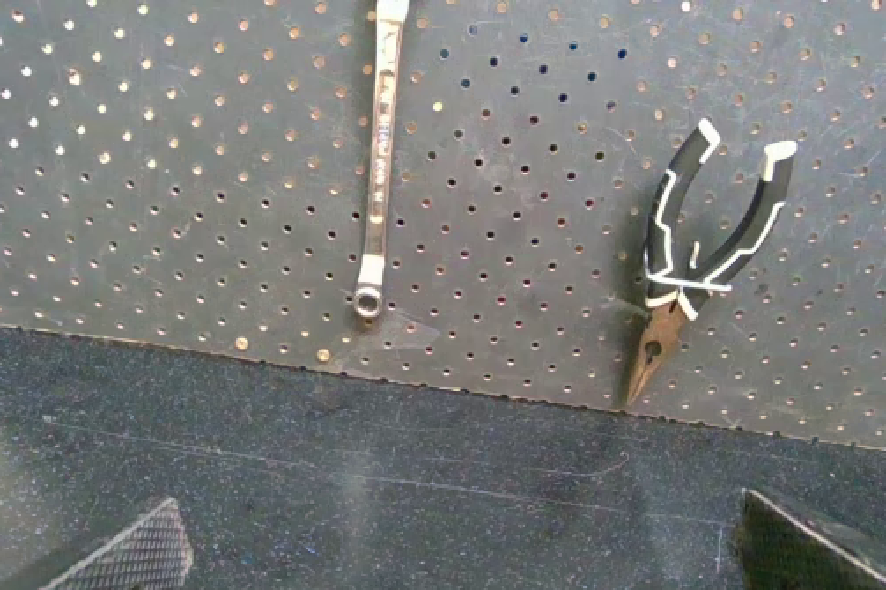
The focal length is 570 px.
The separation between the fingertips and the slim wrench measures 25 centimeters.
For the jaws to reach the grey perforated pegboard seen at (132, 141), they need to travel 19 centimeters to the left, 2 centimeters up and 25 centimeters forward.
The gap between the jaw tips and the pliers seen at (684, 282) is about 24 centimeters.
